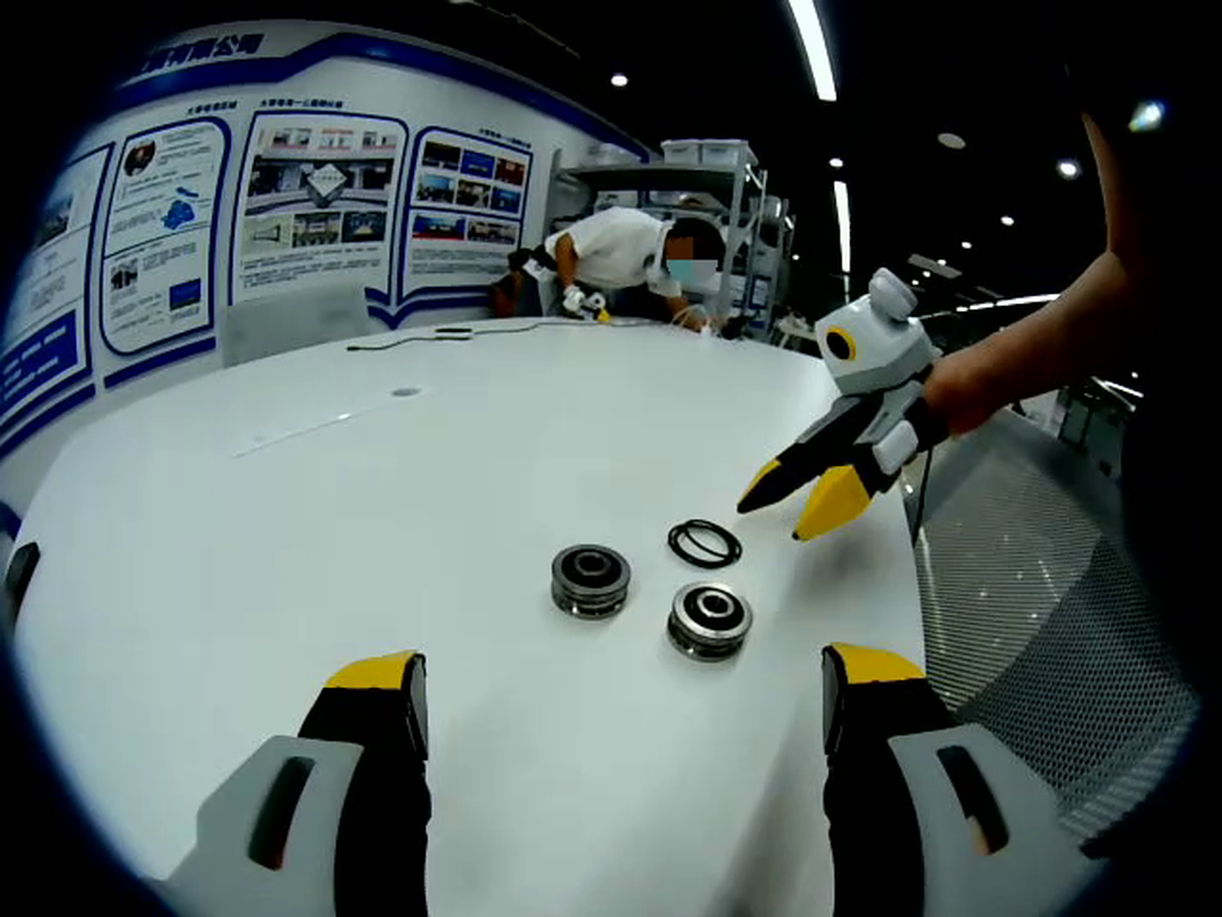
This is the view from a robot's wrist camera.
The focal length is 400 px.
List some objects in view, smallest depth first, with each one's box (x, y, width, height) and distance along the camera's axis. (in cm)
- metal bearing pulley: [668, 583, 84, 78]; 18.1 cm
- metal bearing pulley: [552, 544, 78, 75]; 19.8 cm
- metal storage shelf: [554, 159, 214, 158]; 194.7 cm
- plastic storage box: [701, 139, 57, 27]; 198.6 cm
- plastic storage box: [661, 139, 40, 25]; 213.3 cm
- plastic storage box: [582, 143, 58, 23]; 239.5 cm

